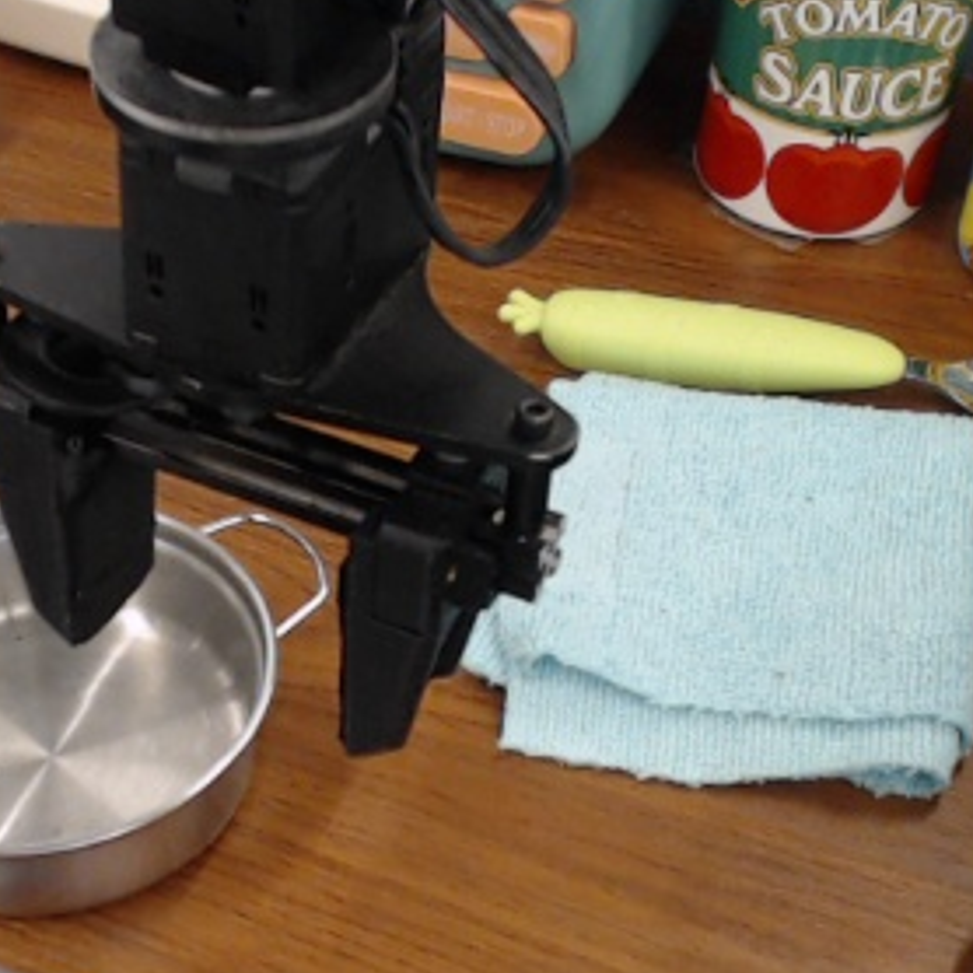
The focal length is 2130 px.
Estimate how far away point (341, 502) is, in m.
0.314
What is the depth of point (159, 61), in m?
0.271
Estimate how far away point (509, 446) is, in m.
0.292
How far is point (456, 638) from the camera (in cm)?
34.2
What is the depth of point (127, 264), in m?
0.294
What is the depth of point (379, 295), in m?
0.312
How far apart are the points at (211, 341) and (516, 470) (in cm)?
4.6
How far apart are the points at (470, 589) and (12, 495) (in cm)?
7.4
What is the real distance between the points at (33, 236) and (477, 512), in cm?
8.1
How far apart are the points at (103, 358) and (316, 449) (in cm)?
3.9
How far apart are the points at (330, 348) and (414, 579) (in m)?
0.035
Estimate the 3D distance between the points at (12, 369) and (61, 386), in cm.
0.8
